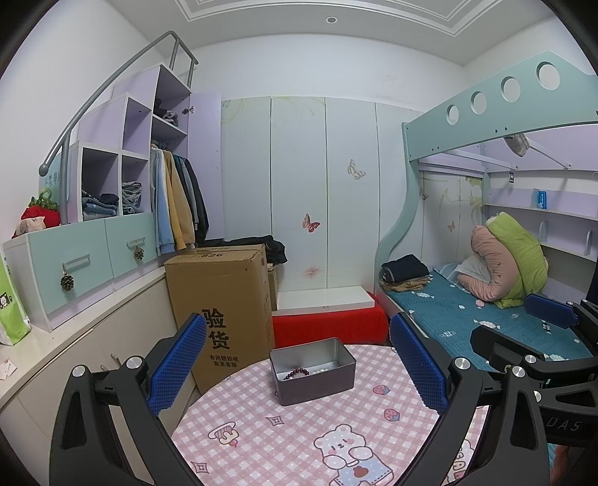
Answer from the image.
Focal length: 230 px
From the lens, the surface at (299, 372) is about 17.3 inches away.
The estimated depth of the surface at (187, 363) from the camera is 3.3 inches.
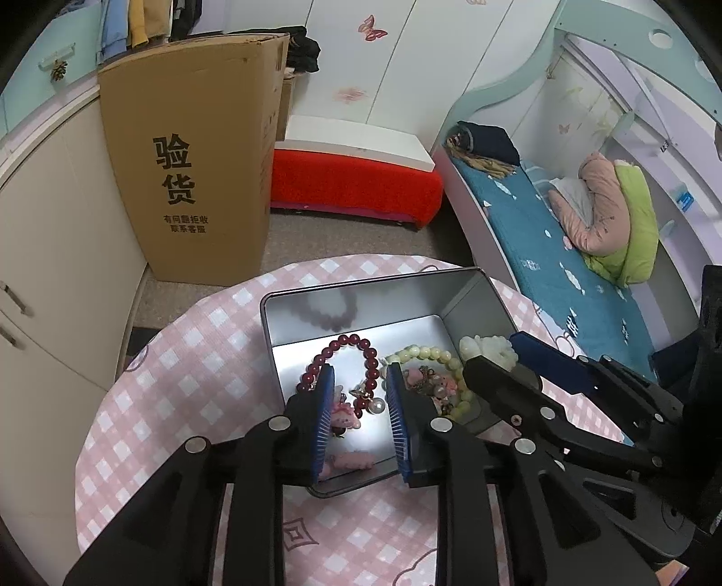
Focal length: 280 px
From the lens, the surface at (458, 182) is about 44.1 inches away.
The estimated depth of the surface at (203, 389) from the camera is 6.1 inches.
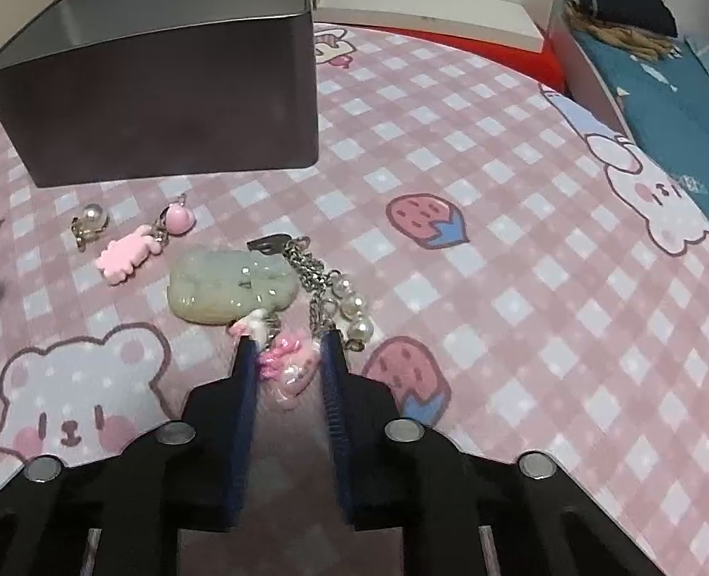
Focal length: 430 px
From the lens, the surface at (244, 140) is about 6.4 inches away.
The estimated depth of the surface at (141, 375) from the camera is 4.9 inches.
